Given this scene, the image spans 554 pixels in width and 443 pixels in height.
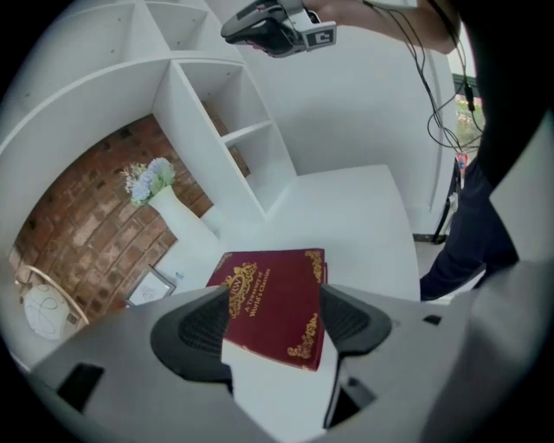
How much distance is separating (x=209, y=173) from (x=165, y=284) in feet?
1.26

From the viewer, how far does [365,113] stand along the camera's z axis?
0.47 m

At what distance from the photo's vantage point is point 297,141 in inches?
29.41

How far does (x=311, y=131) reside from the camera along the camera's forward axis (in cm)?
67.0

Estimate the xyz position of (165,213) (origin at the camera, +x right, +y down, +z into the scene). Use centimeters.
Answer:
(-29.7, -2.0, 28.9)

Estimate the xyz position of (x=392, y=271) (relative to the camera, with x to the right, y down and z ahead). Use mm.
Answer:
(187, 82, 162)

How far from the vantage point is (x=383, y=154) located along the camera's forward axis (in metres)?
0.57

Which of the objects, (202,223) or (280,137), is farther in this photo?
(280,137)

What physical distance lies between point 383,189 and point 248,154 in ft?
1.84

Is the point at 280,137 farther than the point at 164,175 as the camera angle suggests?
Yes

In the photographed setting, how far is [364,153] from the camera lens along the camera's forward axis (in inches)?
24.25

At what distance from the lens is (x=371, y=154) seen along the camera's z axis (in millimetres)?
599

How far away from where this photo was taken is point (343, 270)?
0.674ft

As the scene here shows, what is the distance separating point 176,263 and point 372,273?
535 millimetres

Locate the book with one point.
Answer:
(273, 303)

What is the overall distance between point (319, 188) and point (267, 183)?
30.2 centimetres

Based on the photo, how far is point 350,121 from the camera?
1.764 feet
